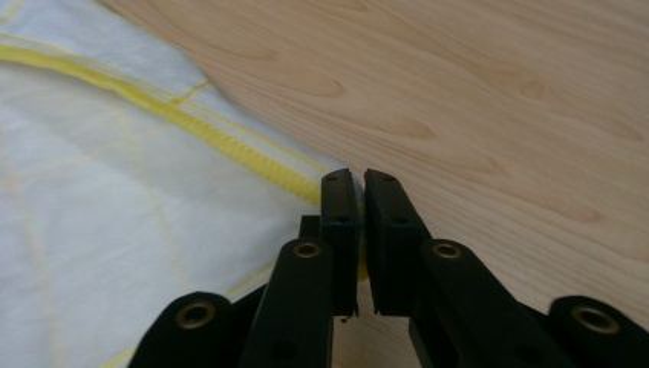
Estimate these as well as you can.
The camera is separated from the surface at column 309, row 244 by 8 cm.
The camera is separated from the surface at column 389, row 216 by 8 cm.
The camera is separated from the surface at column 544, row 287 by 14 cm.
The camera is separated from the surface at column 631, row 212 by 15 cm.
The camera is separated from the surface at column 339, row 114 by 16 cm.
The camera is separated from the surface at column 259, row 57 by 18 cm.
Going straight from the surface at column 309, row 244 to the surface at column 544, row 220 covers 13 cm.
The surface at column 544, row 220 appears at a camera distance of 15 cm.
